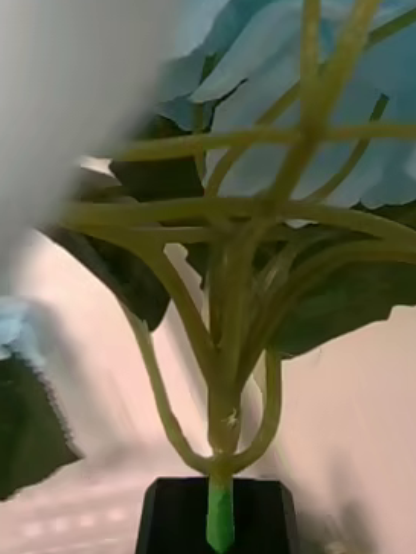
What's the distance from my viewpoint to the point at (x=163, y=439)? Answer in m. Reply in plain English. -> In this image, the depth of the point at (x=163, y=439) is roughly 0.401 m.
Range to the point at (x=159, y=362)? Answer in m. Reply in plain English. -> The range from the camera to the point at (x=159, y=362) is 0.384 m.
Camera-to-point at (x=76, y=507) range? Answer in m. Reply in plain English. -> The point at (x=76, y=507) appears at a camera distance of 0.440 m.
